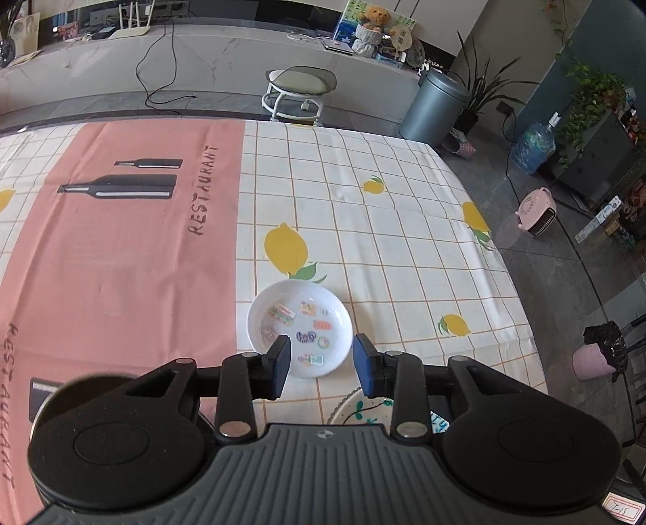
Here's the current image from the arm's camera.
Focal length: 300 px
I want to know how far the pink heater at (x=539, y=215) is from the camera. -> about 48 inches
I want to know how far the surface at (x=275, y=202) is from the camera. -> about 14 inches
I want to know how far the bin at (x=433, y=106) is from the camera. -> about 48 inches
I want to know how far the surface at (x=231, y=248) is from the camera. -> about 12 inches
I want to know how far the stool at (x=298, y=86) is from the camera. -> about 41 inches
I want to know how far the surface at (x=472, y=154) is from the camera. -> about 63 inches
